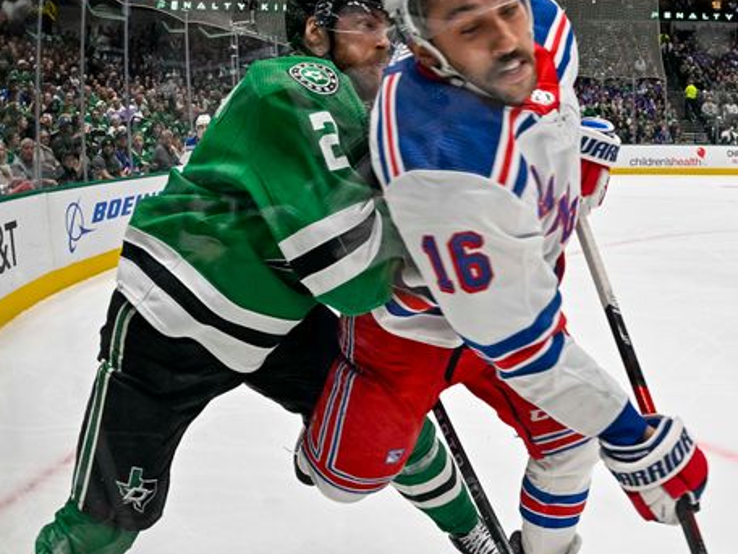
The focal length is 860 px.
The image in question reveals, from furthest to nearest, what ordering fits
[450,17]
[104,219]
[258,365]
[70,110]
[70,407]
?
[104,219]
[70,110]
[70,407]
[258,365]
[450,17]

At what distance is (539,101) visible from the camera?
1233 mm

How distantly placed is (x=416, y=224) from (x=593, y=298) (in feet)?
12.7

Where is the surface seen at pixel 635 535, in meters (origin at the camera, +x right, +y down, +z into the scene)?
(0.66, 0.64, 2.08)

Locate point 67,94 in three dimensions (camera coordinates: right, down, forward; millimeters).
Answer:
(-868, -531, 2618)

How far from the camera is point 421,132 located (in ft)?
3.67

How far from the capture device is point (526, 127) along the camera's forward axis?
1160mm

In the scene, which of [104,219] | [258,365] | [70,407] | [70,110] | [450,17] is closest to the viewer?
[450,17]

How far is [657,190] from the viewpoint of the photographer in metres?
10.7

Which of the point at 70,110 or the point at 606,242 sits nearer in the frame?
the point at 70,110

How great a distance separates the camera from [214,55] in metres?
1.43

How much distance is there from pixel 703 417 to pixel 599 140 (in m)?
1.67

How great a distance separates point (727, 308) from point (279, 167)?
3.89 m

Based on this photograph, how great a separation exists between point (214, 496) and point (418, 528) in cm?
50

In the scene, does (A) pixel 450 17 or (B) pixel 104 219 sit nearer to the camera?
(A) pixel 450 17

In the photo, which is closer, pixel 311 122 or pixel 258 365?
pixel 311 122

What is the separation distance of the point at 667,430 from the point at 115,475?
2.77 feet

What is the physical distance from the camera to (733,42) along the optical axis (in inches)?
985

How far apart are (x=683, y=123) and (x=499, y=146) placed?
14.3 meters

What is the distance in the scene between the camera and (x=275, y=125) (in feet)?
3.85

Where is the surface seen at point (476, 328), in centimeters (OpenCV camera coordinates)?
(15, 7, 115)

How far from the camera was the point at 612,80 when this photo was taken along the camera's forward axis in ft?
29.5

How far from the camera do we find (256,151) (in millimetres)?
1209
